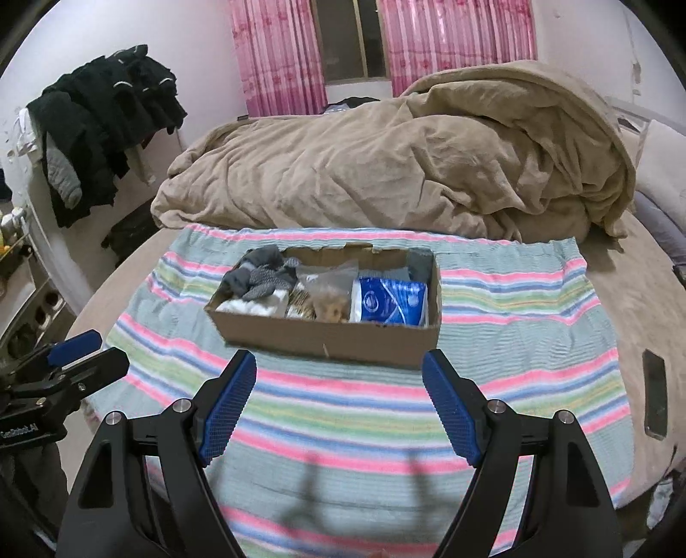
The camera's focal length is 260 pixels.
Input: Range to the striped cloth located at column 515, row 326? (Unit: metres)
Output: Estimated at 0.273 m.
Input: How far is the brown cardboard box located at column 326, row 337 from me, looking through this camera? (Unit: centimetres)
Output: 25.1 cm or so.
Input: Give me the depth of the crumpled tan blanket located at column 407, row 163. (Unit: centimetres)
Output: The depth is 39.6 cm.
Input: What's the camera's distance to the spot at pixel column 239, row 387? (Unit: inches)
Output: Depth: 3.6 in.
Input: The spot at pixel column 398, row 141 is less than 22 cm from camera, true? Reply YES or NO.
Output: NO
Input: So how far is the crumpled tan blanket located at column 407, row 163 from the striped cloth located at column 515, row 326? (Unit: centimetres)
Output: About 29.9 cm apart.
